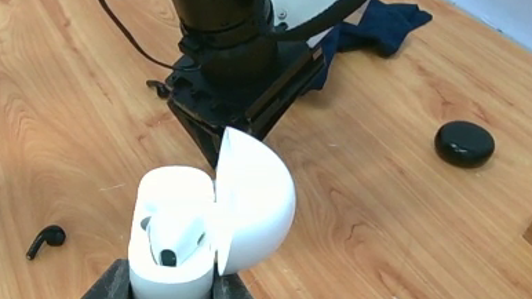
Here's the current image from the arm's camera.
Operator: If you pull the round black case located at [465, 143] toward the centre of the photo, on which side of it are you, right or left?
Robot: left
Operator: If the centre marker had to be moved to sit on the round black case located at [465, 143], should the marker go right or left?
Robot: right
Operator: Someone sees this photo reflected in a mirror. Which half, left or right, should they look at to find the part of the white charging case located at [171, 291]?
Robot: right
